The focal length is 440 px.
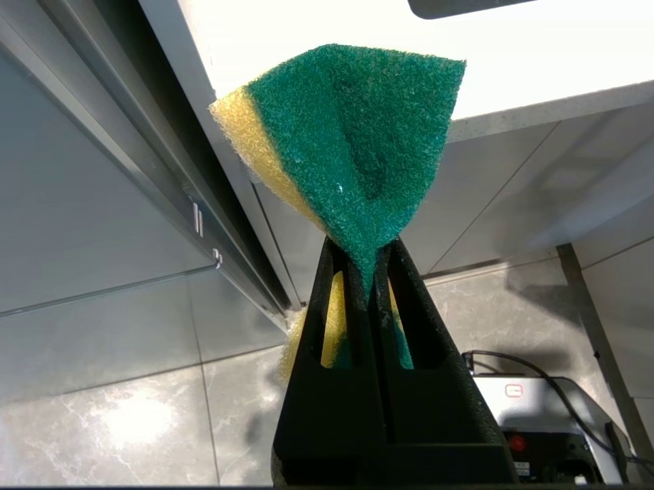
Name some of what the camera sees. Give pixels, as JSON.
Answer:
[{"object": "green-and-yellow sponge", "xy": [353, 136]}]

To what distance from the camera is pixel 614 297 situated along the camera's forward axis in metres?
0.997

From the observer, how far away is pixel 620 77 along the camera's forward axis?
14.37 inches

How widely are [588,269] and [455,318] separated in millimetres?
337

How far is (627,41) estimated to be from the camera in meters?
0.377

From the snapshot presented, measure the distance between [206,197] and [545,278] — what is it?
3.506 ft

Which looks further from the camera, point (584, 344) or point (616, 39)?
point (584, 344)

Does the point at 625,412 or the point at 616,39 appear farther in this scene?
the point at 625,412

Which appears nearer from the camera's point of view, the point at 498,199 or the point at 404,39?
the point at 404,39

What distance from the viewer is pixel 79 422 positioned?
3.422 ft

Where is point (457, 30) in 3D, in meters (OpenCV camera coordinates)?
(0.112, -0.184, 0.380)

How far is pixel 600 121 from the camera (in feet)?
1.481

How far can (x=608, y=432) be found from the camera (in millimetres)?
822

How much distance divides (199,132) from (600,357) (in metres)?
1.139

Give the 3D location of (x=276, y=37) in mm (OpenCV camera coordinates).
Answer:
(-41, -173, 371)

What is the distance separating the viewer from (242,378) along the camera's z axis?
1080mm

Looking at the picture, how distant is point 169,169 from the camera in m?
0.312

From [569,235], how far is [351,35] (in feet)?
2.724
